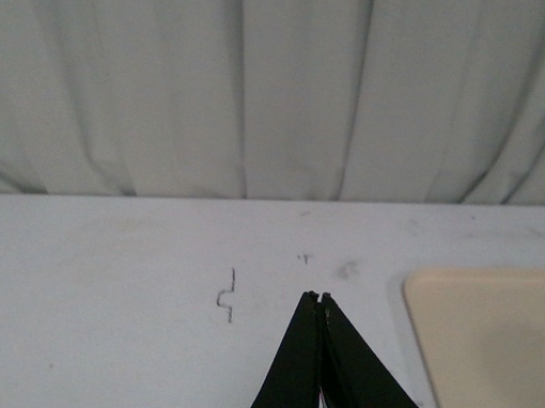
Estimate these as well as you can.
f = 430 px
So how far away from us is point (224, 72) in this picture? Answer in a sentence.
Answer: I'd estimate 16.9 inches.
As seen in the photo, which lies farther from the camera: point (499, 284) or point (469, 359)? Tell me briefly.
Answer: Farther: point (499, 284)
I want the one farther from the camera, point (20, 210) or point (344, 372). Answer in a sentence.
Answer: That would be point (20, 210).
